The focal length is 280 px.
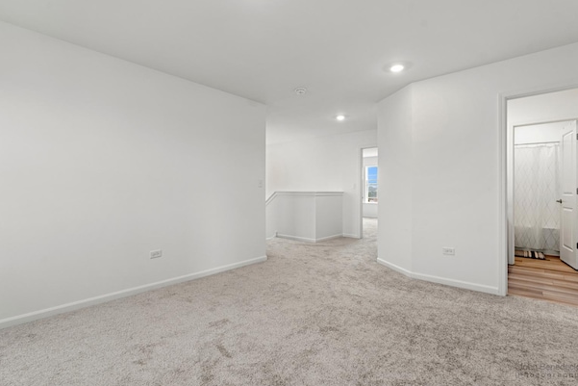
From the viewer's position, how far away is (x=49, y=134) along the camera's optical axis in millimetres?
2489

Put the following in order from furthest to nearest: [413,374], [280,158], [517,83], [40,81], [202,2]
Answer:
[280,158]
[517,83]
[40,81]
[202,2]
[413,374]

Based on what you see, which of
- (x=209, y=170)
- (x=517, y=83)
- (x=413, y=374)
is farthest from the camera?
(x=209, y=170)

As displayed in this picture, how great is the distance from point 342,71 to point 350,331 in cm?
266

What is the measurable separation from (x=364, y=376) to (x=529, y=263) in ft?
13.6

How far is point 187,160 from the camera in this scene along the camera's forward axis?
3.48m

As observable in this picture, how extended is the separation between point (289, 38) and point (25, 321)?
3304 mm

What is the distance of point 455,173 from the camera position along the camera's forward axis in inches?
127

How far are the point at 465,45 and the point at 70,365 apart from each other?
4.00 meters

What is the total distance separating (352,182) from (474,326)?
14.5 ft

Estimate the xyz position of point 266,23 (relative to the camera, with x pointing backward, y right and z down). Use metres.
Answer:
(-2.28, -0.18, -1.38)

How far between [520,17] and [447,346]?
255 centimetres

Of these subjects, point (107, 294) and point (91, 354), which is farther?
point (107, 294)

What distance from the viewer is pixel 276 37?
8.17 feet

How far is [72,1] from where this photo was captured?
6.65ft

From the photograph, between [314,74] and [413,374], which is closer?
[413,374]

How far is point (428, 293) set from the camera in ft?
9.92

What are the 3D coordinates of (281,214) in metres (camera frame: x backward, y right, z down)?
(-6.45, -0.18, 0.48)

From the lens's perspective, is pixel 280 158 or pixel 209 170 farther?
pixel 280 158

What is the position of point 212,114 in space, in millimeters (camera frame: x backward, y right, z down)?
(-3740, -1023, -1049)

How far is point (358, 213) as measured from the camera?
6.40m

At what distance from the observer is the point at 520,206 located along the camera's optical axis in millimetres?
4935

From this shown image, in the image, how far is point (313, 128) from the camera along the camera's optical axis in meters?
6.14
